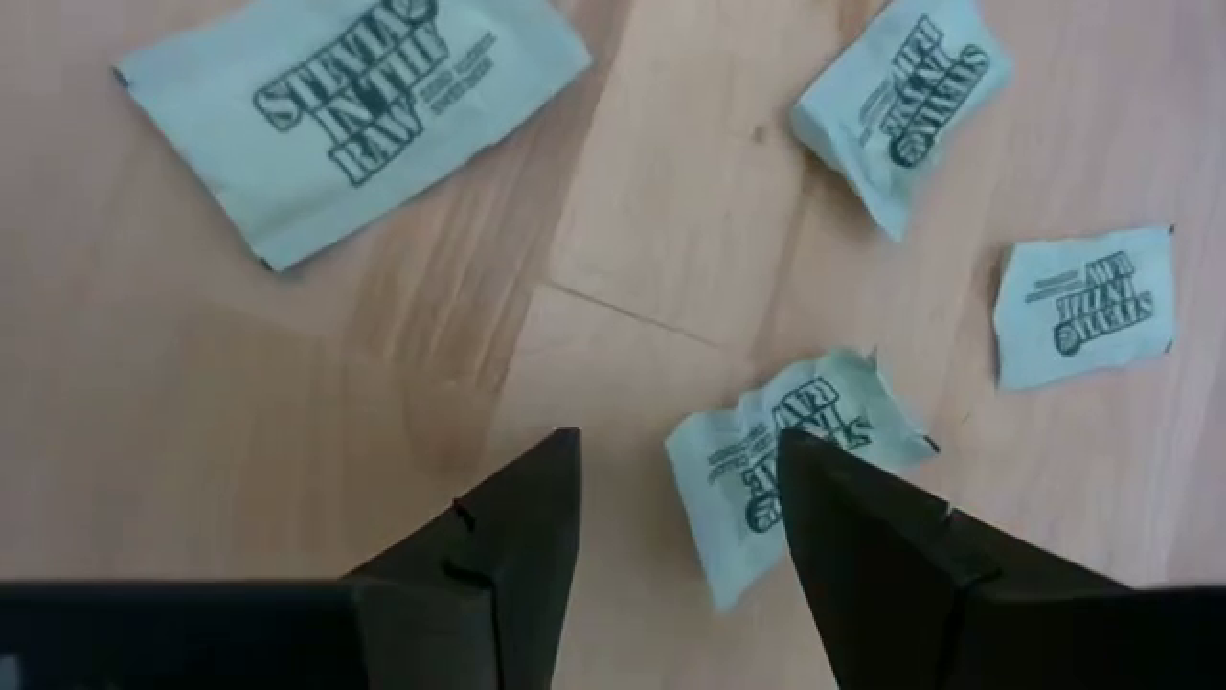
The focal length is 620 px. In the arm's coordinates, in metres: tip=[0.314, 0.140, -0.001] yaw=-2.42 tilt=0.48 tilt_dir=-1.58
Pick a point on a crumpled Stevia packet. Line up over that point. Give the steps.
Crumpled Stevia packet: at (728, 493)
Going straight down, the gripper lands at: (658, 444)
Offset right in the image ≈ 0.015 m
Offset up in the image ≈ -0.010 m
Image right, in the arm's axes = (cos(yaw), sin(yaw)) = (cos(-2.42), sin(-2.42)) = (-0.751, -0.661)
Image up, in the arm's axes = (-sin(yaw), cos(yaw)) = (0.661, -0.751)
Move = offset right × image right + offset up × image up = 0.015 × (-0.751, -0.661) + (-0.010) × (0.661, -0.751) = (-0.018, -0.002) m
Target = tip + move = (0.314, 0.140) + (-0.018, -0.002) = (0.296, 0.138) m
Distance to move = √((-0.018)² + (-0.002)²) = 0.018 m
Lined up before moving (within 0.02 m)? 0.018 < 0.02, so yes
